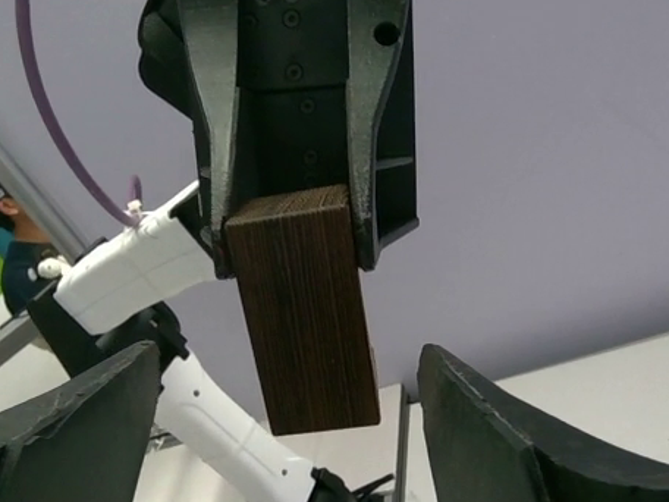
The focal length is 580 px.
[request] is the spot at pixel x=479, y=44 nearer to camera compared to the spot at pixel x=216, y=320
Return a boolean.
[reply] true
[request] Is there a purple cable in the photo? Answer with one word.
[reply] Yes
[request] Estimate, in the real 3D scene, the distance from the dark block located at x=302, y=308 to the spot at pixel x=269, y=490.
[reply] approx. 0.458 metres
[request] From where this photo was taken, how far away is the dark block located at x=302, y=308?
[reply] approx. 0.141 metres
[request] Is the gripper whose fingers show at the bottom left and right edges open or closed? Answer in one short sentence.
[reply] The gripper is open.
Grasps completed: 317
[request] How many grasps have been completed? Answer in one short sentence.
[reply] 317 grasps have been completed.
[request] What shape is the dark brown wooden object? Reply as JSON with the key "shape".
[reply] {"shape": "rectangular block"}
